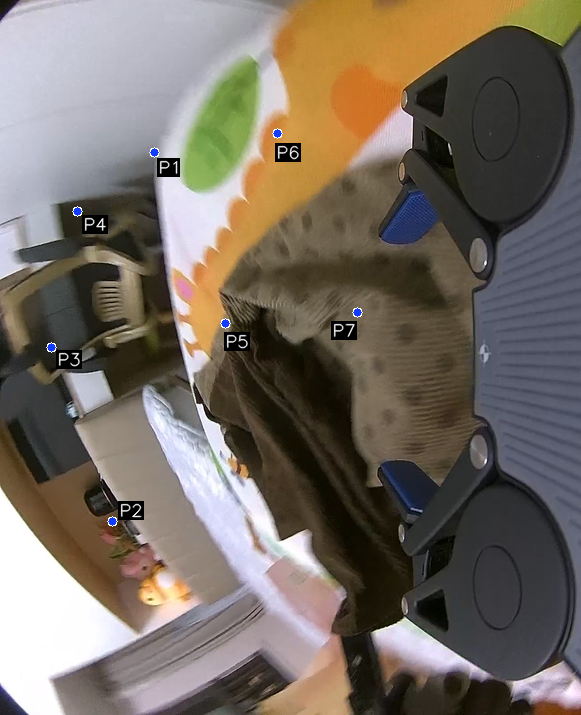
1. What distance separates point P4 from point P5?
approx 1447 millimeters
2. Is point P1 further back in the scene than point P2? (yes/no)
No.
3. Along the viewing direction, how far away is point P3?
Point P3 sits about 1019 millimeters away.
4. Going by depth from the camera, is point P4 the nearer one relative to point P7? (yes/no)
No.
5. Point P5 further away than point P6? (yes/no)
Yes.
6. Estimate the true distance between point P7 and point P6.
About 143 millimeters apart.
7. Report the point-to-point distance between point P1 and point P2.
I'd say 2018 millimeters.
